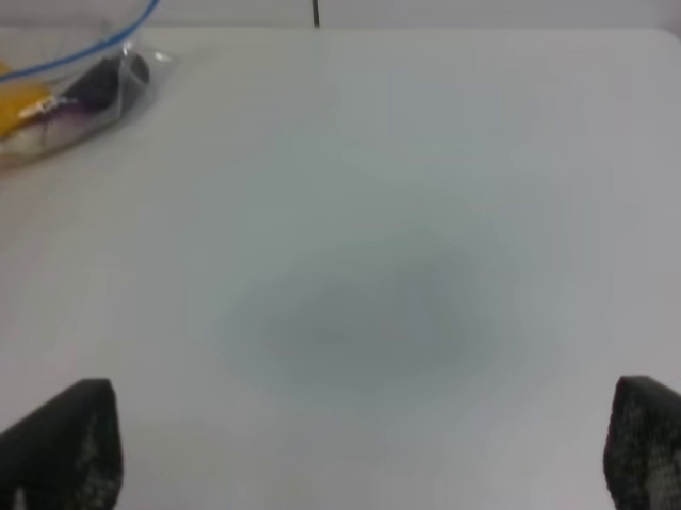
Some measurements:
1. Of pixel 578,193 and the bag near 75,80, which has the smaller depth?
pixel 578,193
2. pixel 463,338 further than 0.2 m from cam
yes
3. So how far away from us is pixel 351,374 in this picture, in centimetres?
32.1 cm
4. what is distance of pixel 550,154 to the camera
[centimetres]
43.8 cm
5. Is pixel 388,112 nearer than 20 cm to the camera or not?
no
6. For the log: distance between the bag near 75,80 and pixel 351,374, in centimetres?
31.9 cm
